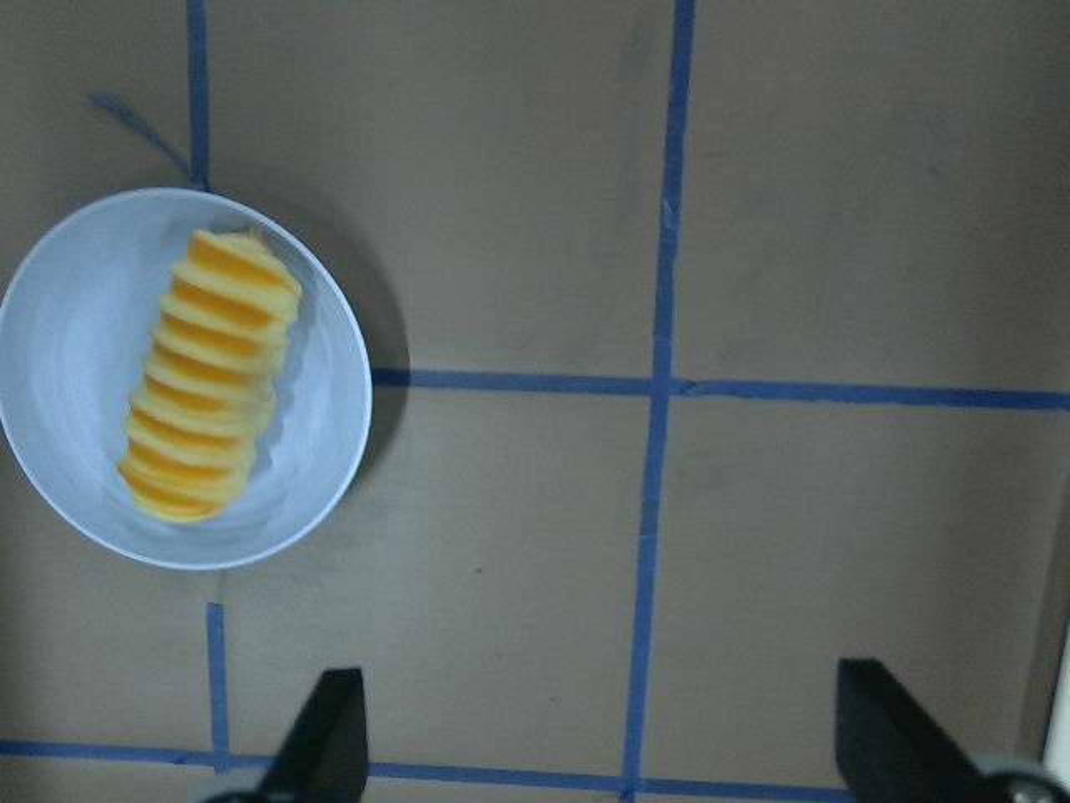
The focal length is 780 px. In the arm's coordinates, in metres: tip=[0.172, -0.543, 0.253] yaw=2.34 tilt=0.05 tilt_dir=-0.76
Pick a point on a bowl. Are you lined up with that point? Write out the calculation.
Bowl: at (79, 310)
Where the gripper would land: (585, 452)
Gap right in the picture ≈ -0.269 m
Gap up in the picture ≈ 0.084 m
Picture right, in the arm's axes = (cos(yaw), sin(yaw)) = (cos(2.34), sin(2.34)) = (-0.696, 0.718)
Picture up, in the arm's axes = (-sin(yaw), cos(yaw)) = (-0.718, -0.696)
Move = gap right * picture right + gap up * picture up = -0.269 * (-0.696, 0.718) + 0.084 * (-0.718, -0.696) = (0.127, -0.252) m
Target = tip + move = (0.172, -0.543) + (0.127, -0.252) = (0.299, -0.795) m
Length of the move = sqrt(0.127^2 + (-0.252)^2) = 0.282 m
Lined up (within 0.02 m)? 0.282 >= 0.02, so no
